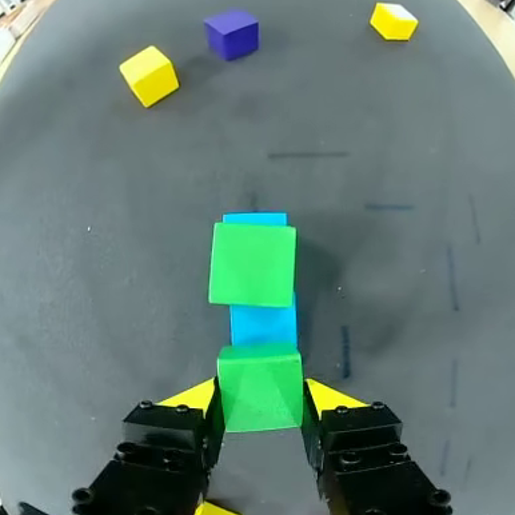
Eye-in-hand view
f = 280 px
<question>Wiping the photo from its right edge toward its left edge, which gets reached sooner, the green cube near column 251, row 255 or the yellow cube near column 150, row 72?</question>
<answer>The green cube.</answer>
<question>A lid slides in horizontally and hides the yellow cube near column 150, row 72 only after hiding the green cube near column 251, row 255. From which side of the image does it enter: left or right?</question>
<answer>Right.</answer>
